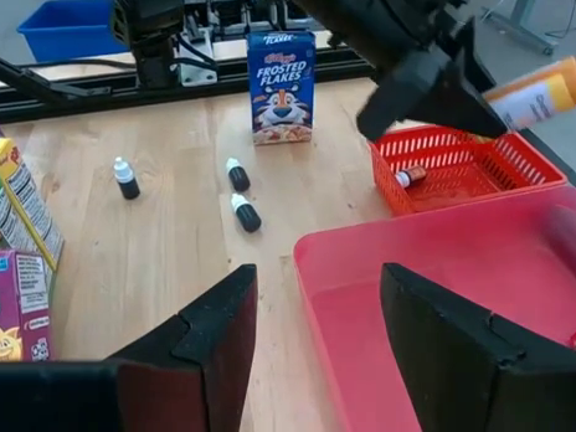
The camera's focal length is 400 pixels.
**Measuring sideways from the bottle located at (x=556, y=88), which edge of the frame, right or left, could a ruler reach in the shortest distance?**
right

**If this photo were rotated 180 degrees, would the red tray located at (x=534, y=252) end up left of centre?**
yes

**To push the bottle located at (x=556, y=88) aside, should the gripper travel along the right or left part of the frame?**
right

**Splitting the image down the middle, would the left piece hold less or more of the red tray located at (x=534, y=252) than the right piece?**
less

